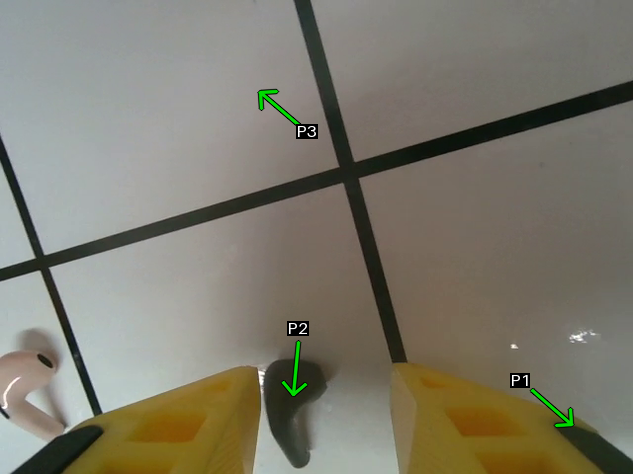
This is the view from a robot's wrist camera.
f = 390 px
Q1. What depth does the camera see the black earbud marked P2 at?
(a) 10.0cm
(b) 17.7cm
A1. (a)

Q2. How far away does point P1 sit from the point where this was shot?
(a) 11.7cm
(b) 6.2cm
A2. (b)

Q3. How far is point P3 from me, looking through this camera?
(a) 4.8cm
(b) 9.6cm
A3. (b)

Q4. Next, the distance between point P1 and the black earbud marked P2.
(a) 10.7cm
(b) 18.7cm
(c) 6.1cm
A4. (c)

